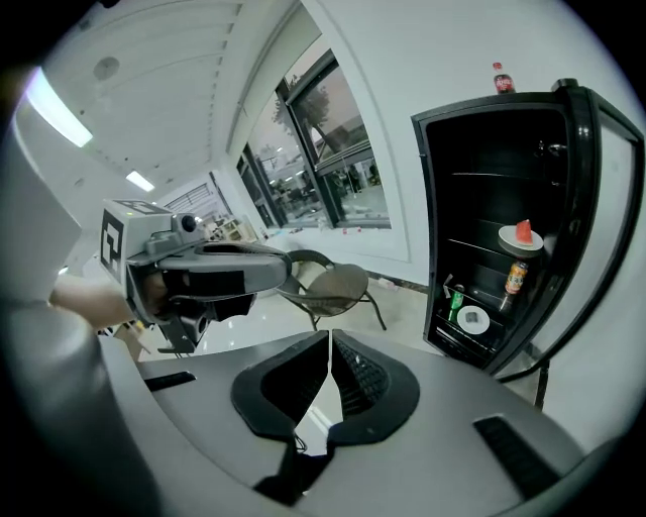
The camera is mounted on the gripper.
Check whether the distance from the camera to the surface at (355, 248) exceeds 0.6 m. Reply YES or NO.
YES

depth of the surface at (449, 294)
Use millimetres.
517 mm

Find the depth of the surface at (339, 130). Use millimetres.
1045 mm

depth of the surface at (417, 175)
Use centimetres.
63.5 cm

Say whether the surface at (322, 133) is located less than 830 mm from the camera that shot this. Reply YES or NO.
NO

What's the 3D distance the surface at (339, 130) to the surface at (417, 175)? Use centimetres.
84.6 cm

